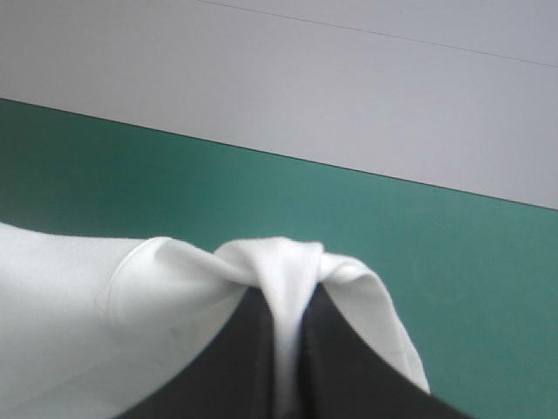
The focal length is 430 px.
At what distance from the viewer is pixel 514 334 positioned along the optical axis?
0.46 meters

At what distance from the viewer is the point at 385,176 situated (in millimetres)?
569

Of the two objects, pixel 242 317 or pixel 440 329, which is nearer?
pixel 242 317

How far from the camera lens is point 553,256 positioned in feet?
1.73

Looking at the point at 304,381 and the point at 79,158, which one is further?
the point at 79,158

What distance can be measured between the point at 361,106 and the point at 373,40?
15.8 cm

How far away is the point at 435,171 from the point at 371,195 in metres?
0.10

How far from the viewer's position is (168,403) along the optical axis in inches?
2.45

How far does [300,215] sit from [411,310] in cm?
16.1

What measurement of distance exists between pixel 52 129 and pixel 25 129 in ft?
0.10

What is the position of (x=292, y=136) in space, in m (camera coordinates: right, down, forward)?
(0.019, -0.071, 0.580)

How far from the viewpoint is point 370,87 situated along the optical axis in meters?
0.65

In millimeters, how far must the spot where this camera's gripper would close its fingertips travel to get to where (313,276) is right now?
19

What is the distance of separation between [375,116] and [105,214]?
384 mm

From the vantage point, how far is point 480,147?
0.61 metres

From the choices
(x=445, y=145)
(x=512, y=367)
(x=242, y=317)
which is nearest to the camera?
(x=242, y=317)

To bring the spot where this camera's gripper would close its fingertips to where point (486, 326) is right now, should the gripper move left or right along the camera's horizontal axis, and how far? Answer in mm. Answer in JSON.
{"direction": "right", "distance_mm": 221}

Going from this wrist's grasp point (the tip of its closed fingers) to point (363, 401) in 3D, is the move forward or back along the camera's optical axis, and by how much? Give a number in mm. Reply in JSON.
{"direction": "back", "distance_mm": 59}

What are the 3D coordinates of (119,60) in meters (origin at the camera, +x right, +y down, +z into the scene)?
(-0.227, -0.183, 0.619)

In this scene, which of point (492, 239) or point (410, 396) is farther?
point (492, 239)

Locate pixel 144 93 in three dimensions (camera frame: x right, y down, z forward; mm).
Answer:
(-182, -129, 588)

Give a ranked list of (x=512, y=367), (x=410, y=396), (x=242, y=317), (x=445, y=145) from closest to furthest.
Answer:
(x=410, y=396)
(x=242, y=317)
(x=512, y=367)
(x=445, y=145)

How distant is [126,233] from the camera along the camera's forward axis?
47.1 centimetres

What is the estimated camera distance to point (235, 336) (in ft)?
0.28

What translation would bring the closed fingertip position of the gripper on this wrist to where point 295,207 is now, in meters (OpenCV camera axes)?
(0.019, -0.010, 0.400)

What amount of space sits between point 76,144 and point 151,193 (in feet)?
0.39

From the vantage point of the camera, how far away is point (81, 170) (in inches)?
20.05
